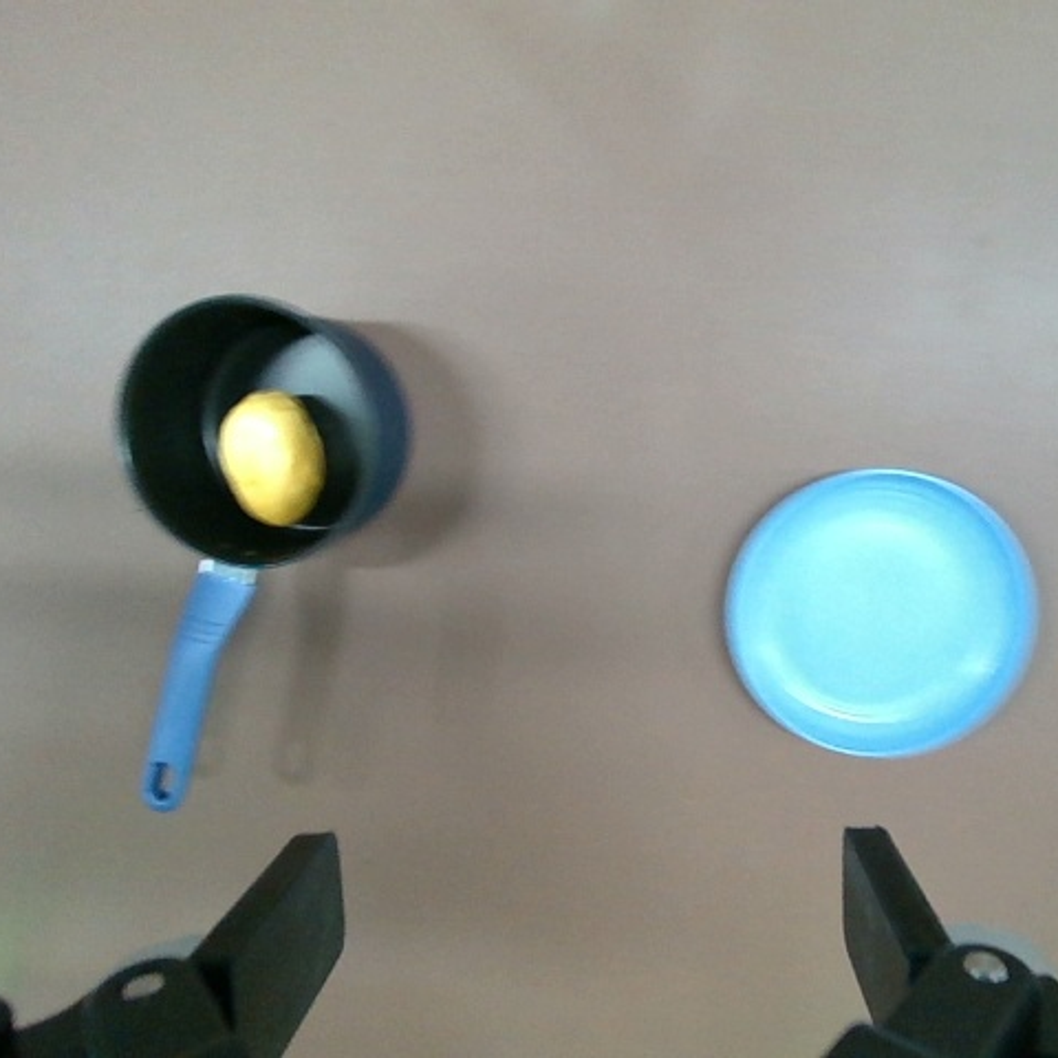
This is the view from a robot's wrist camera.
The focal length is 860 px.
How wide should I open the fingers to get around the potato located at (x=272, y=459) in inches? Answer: Roughly 2.7 inches
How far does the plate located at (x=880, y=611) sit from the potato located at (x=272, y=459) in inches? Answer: Roughly 16.6 inches
